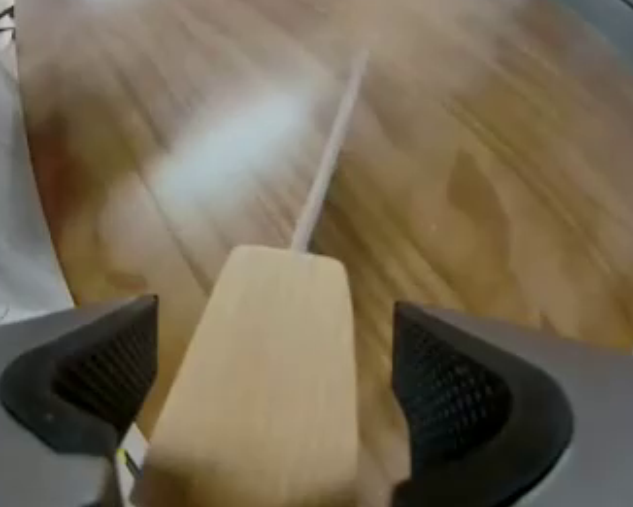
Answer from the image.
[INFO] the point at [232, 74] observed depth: 18.8 centimetres
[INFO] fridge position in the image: no fridge visible
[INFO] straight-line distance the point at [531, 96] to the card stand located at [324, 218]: not in frame
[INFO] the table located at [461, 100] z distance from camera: 19.9 centimetres
